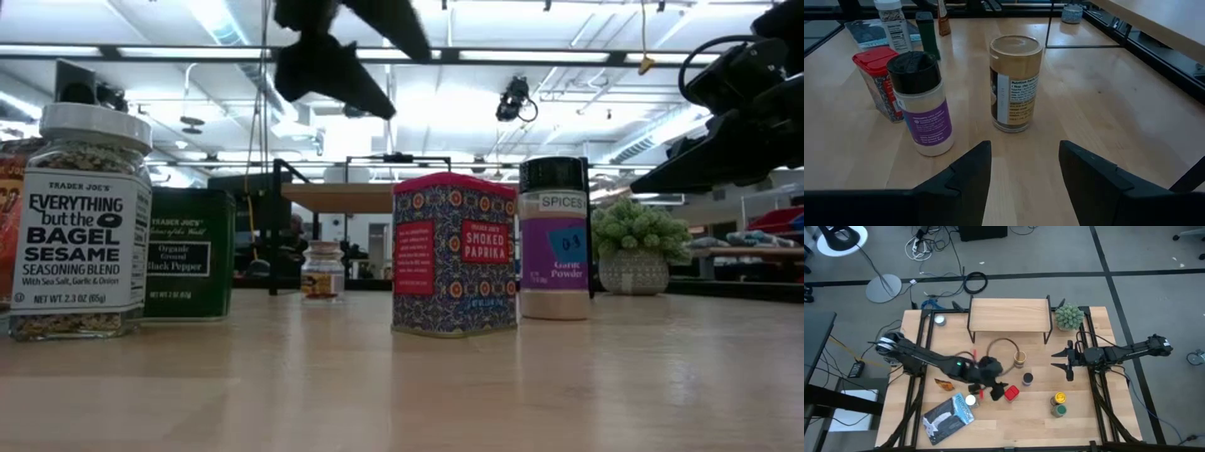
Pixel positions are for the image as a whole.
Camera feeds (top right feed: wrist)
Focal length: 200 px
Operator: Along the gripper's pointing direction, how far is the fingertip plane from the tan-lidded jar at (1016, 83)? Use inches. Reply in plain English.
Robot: Around 5.0 in to go.
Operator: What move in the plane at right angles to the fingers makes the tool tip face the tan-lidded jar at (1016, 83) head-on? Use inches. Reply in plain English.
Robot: About 0.0 in to the left and 0.3 in up.
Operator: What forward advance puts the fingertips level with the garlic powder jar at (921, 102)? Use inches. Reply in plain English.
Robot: 3.2 in forward.
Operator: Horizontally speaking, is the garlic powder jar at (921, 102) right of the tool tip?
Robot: no
